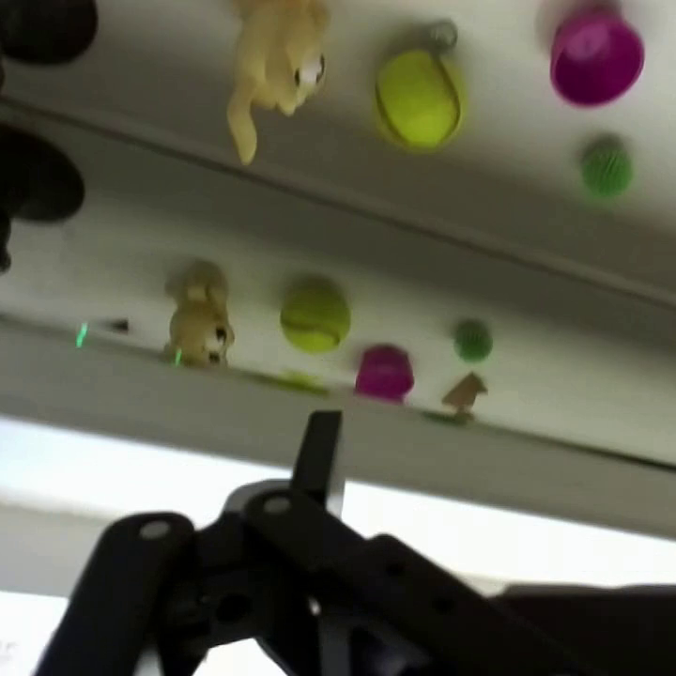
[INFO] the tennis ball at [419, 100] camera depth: 17 inches
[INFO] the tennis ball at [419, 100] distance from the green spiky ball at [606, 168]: 7 inches
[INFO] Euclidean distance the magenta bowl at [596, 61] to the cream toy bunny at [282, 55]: 8 inches
